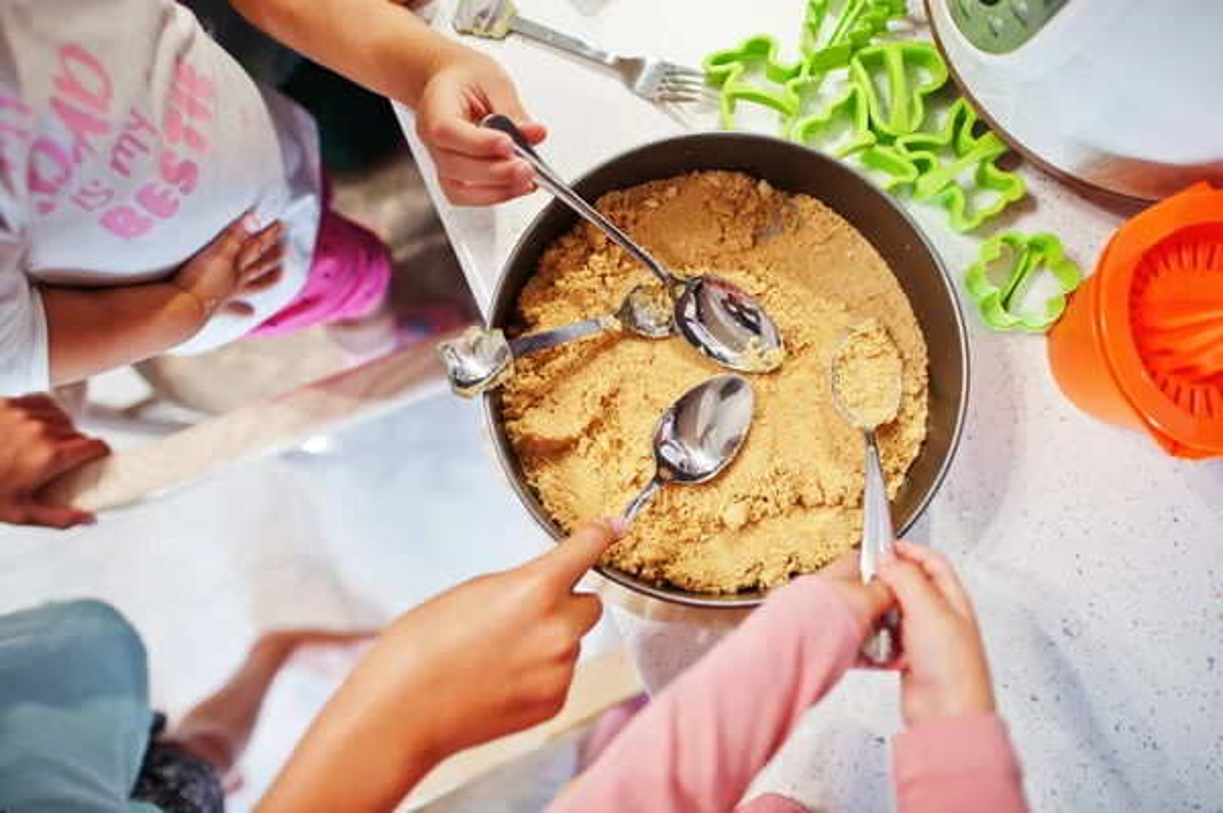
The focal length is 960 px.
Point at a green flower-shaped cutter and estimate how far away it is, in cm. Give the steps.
Position in the image: (965, 159)
Opposite edges: (930, 133), (997, 212)
Apparent span = sqrt((997 - 930)^2 + (212 - 133)^2) = 104 px
True span: about 6.0 cm
Distance = focal length * true span / apparent span = 960 * 6.0 / 104 = 55.4 cm
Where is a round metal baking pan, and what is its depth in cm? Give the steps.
Position in the image: (848, 206)
Opposite edges: (518, 247), (967, 345)
Apparent span = sqrt((967 - 518)^2 + (345 - 247)^2) = 460 px
True span: about 24.9 cm
Distance = focal length * true span / apparent span = 960 * 24.9 / 460 = 52.0 cm
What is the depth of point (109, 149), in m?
0.539
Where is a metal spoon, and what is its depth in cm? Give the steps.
Position in the image: (873, 498)
Opposite edges: (853, 327), (889, 661)
Apparent span = sqrt((889 - 853)^2 + (661 - 327)^2) = 336 px
True span: about 16.2 cm
Distance = focal length * true span / apparent span = 960 * 16.2 / 336 = 46.3 cm
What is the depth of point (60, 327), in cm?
57.3
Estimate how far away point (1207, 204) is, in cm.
49.0
